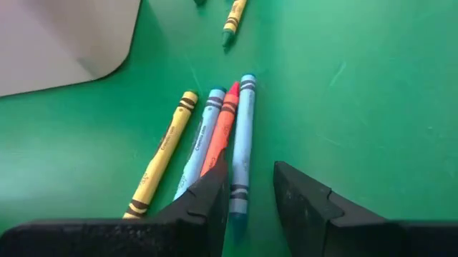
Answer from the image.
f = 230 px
1. Report the yellow crayon @ <166, 145>'s offset above or below the gripper's aim line in the tool frame. (in cm) Tell me briefly.
Target offset 0.7 cm up.
2. what sideways move puts the gripper in line with the light-blue crayon @ <242, 143>? (in cm) Tell me briefly.
0.4 cm to the left or so.
3. Sideways and up-down adjustment to point the claw at the red-orange crayon @ <220, 132>? (in cm) Answer in a sentence.
The offset is 1.5 cm to the left and 1.4 cm up.
4. Please report the left/right offset of the yellow crayon @ <166, 145> from the gripper. (in cm) Tell me briefly.
For the yellow crayon @ <166, 145>: 4.4 cm to the left.
5. how far is the light-blue crayon @ <242, 143> in front of gripper along the direction its pointing
(in cm) Tell me briefly.
Around 0.7 cm to go.
